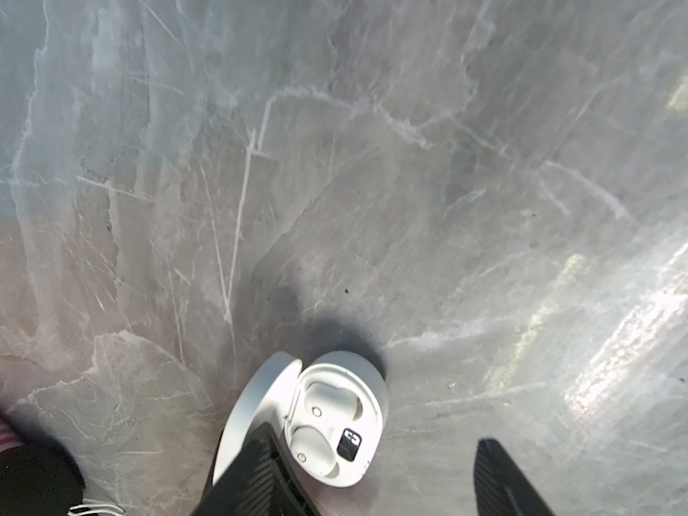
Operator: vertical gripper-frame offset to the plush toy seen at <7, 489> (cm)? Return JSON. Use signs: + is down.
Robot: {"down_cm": 24.9}
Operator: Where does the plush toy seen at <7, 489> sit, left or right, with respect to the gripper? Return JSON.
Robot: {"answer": "left"}
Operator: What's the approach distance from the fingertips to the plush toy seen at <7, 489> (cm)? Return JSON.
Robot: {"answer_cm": 15.2}
